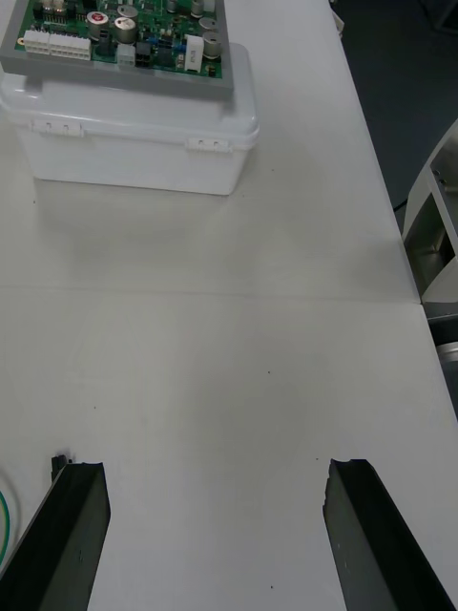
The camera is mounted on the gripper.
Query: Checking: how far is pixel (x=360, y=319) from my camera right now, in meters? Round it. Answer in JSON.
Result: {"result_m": 0.43}
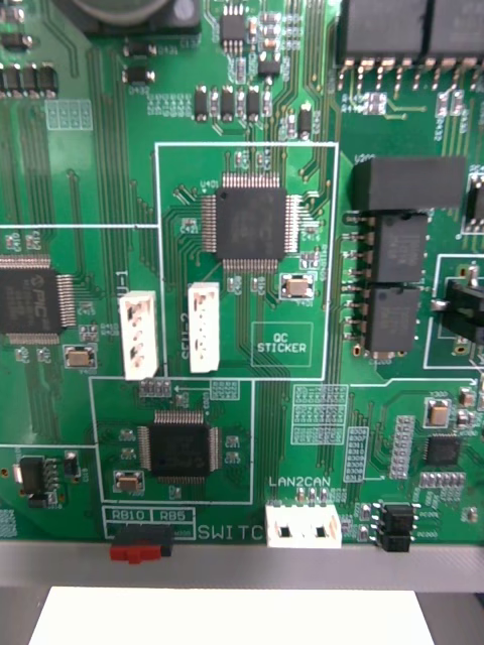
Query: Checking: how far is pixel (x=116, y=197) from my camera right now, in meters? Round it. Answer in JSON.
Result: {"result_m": 0.19}
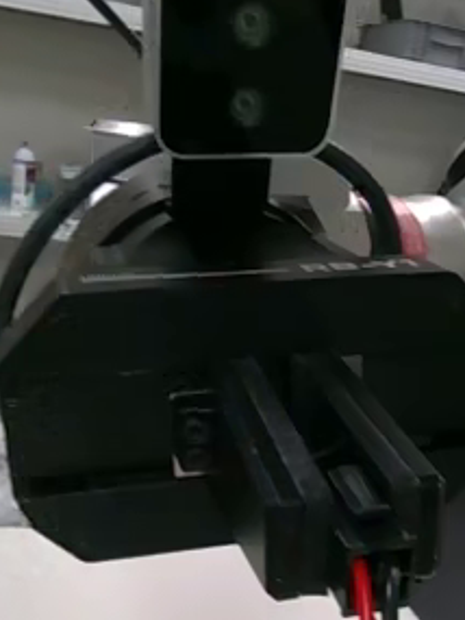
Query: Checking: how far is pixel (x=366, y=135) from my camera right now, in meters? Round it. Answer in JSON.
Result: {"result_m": 3.13}
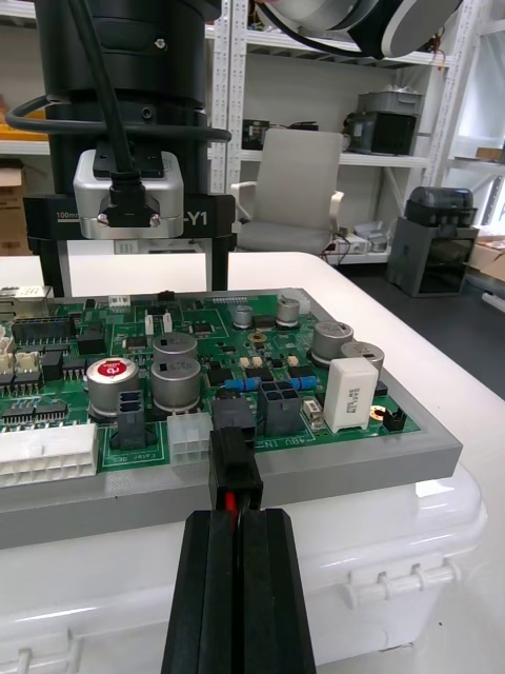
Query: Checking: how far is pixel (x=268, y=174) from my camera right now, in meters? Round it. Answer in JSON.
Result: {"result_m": 2.18}
